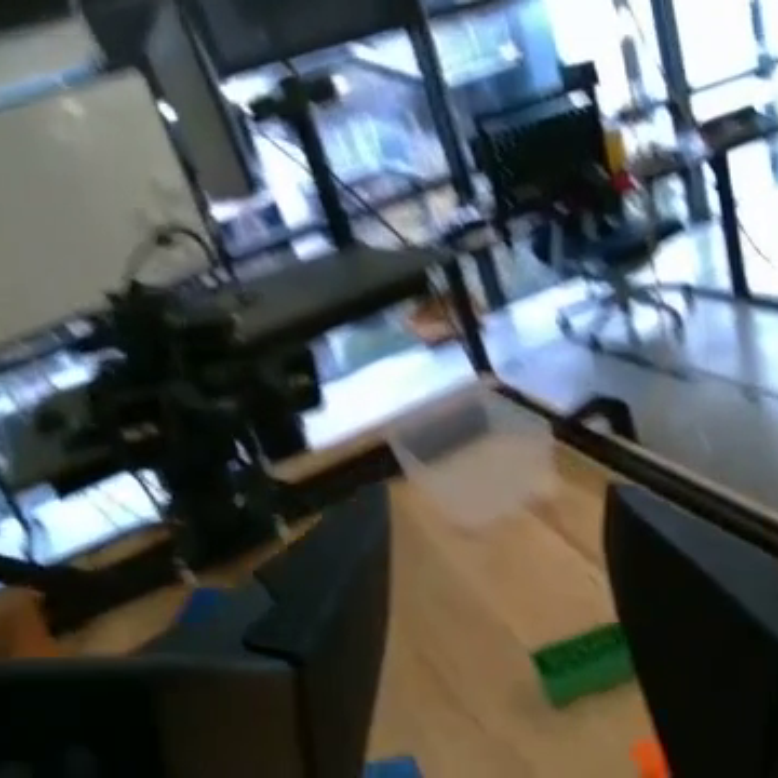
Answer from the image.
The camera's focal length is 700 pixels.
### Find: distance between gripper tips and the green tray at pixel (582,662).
The fingertips are 381 mm from the green tray.

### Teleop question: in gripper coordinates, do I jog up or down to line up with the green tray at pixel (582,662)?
Go down.

